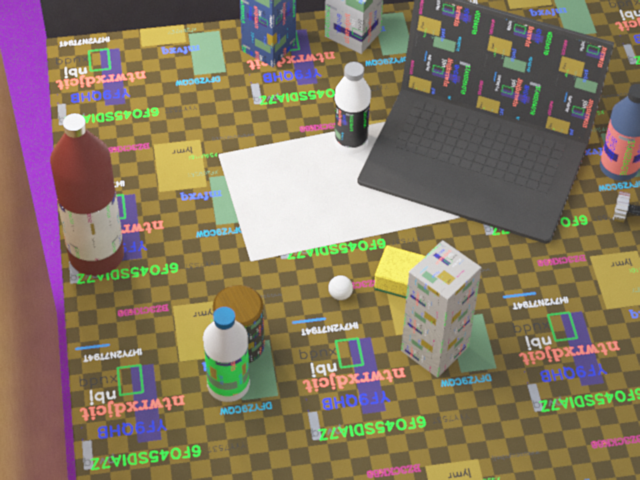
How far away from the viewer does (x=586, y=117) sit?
8.441 feet

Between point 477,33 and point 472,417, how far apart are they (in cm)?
64.7

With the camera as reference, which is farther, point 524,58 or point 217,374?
point 524,58

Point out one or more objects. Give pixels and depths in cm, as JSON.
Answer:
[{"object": "bottle", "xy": [87, 199], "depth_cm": 229.7}]

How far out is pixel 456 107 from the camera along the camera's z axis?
104.39 inches

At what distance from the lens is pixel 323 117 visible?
265.1 centimetres

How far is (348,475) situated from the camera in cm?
224.0

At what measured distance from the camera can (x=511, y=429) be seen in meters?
2.289

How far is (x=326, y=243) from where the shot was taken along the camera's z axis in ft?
8.167

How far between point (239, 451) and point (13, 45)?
6.357 ft

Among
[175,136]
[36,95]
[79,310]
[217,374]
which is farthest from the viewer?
[36,95]

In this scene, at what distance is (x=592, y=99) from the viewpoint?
2547 millimetres

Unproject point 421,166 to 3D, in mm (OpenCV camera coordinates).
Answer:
(166, -120, 2572)

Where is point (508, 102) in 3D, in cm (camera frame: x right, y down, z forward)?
(31.3, -22.9, 261.1)

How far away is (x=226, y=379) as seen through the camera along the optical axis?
226.2 cm

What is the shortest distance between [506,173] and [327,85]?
35.6cm

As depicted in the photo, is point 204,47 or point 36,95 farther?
point 36,95

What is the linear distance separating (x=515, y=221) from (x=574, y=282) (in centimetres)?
14.0
